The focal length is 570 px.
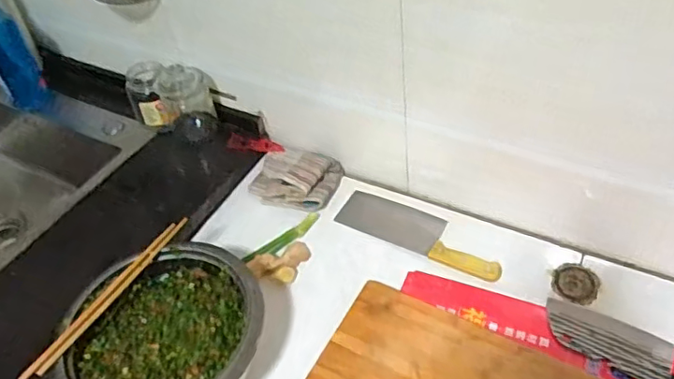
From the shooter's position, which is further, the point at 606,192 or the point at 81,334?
the point at 606,192

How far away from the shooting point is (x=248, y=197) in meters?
1.040

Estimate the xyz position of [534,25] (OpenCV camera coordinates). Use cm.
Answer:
(27.0, -22.3, 75.7)

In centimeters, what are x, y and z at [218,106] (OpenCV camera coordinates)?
(-21.4, -15.3, 106.6)

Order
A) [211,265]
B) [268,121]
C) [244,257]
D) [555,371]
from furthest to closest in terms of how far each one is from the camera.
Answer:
[268,121], [244,257], [211,265], [555,371]

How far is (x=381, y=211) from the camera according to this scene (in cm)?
98.3

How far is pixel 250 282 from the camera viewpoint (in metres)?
0.779

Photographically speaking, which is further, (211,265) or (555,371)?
(211,265)

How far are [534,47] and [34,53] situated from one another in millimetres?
958

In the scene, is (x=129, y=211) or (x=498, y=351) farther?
(x=129, y=211)

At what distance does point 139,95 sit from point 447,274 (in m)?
0.629

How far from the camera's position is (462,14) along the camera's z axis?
748 millimetres

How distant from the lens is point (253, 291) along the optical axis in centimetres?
75.7

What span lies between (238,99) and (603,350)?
2.386ft

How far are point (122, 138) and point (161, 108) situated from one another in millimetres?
126

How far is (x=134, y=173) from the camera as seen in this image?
1095 millimetres

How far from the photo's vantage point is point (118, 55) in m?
1.112

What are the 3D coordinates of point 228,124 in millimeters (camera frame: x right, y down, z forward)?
(-200, -121, 1087)

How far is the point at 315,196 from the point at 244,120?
218 millimetres

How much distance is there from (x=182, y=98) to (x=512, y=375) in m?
0.708

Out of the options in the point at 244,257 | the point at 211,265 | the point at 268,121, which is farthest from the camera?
the point at 268,121

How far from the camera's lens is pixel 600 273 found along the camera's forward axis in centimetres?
84.4

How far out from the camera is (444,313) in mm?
814
